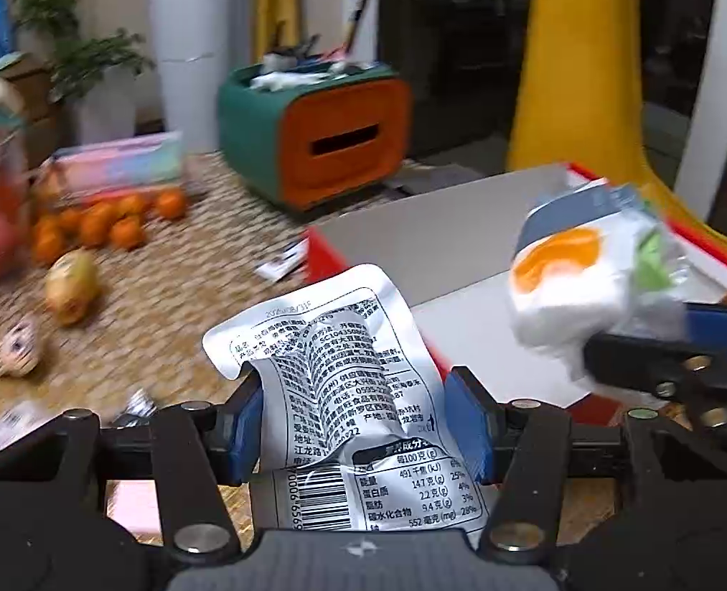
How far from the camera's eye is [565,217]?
18.3 centimetres

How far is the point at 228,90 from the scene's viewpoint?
0.540m

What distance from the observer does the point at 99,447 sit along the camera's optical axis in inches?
3.28

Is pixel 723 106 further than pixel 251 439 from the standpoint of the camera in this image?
Yes

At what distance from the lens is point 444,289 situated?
1.548 ft

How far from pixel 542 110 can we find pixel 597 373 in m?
0.543

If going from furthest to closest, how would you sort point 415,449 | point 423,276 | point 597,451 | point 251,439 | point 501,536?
point 423,276 → point 415,449 → point 251,439 → point 597,451 → point 501,536

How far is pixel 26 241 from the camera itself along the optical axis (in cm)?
49.3

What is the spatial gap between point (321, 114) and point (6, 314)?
0.370 meters

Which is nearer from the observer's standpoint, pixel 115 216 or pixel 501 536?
pixel 501 536

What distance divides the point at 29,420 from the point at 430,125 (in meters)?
1.949

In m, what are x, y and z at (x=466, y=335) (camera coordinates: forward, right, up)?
(0.435, 0.084, -0.033)

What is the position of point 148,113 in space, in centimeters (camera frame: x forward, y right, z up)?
(164.9, -73.4, 60.6)

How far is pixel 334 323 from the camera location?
0.155 metres

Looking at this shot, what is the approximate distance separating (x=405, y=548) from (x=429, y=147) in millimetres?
2007

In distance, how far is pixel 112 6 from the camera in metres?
1.449

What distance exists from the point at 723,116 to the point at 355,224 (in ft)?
2.921

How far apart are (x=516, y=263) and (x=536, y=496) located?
117 millimetres

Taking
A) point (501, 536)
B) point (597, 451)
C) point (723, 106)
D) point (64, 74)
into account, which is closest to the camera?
point (501, 536)

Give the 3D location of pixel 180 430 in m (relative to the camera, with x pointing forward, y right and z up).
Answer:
(0.090, -0.032, -0.024)

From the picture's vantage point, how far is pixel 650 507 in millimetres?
62

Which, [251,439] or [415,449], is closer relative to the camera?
[251,439]

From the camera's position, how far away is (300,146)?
520 millimetres
